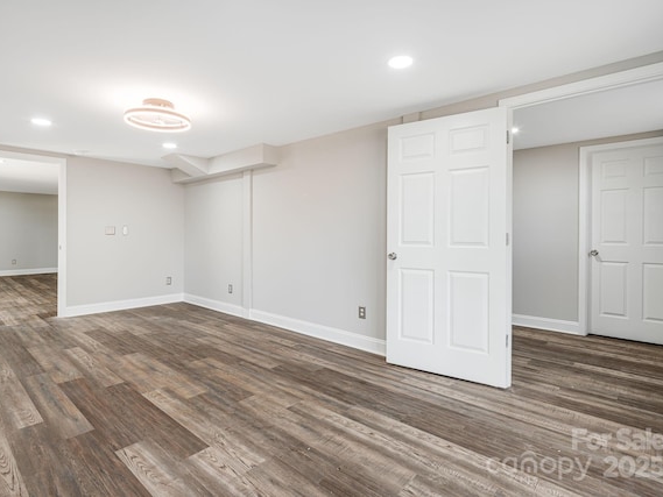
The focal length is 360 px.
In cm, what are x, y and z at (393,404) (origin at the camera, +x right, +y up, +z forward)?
(42, -106, 248)

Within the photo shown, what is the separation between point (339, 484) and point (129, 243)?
515 cm

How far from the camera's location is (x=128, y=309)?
17.9ft

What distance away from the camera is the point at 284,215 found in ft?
14.5

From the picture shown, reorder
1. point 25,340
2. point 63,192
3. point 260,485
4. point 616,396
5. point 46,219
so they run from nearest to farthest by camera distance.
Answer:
point 260,485
point 616,396
point 25,340
point 63,192
point 46,219

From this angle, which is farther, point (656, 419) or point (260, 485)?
point (656, 419)

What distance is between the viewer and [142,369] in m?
3.05

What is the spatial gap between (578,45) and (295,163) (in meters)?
2.85

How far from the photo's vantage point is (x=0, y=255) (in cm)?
920

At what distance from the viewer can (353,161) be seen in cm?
375

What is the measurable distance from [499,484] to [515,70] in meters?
2.46

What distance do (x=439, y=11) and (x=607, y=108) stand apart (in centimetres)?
241

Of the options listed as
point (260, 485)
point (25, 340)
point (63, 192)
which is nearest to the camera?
point (260, 485)

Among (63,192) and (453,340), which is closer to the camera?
(453,340)

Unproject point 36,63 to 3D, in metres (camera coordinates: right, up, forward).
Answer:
(-1.89, 1.19, 2.26)

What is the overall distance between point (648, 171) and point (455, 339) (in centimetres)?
300

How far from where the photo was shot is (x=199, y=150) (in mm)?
4727

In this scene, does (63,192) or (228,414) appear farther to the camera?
(63,192)

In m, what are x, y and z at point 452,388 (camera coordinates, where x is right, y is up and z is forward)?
(0.91, -1.05, 2.76)

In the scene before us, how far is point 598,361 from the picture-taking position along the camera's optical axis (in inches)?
134

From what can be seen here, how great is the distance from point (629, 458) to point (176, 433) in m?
2.45

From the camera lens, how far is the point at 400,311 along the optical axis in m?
3.21

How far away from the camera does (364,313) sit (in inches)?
145
